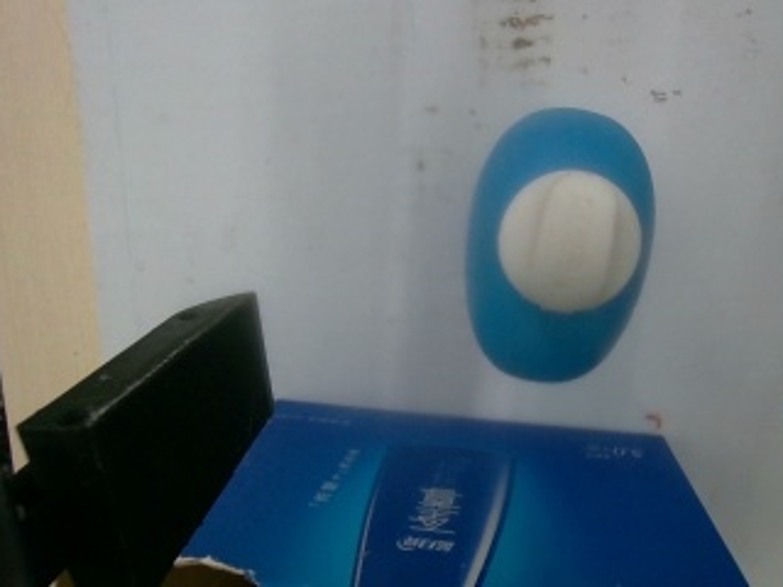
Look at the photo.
1. If I pad the canvas so the white cap @ (x=571, y=226) ends up centred, which side needs no padding, left or right? Return JSON.
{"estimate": "left"}
2. If this photo were flipped horizontally, which side would the white cap @ (x=571, y=226) be on, right or left? Return JSON.
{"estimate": "left"}
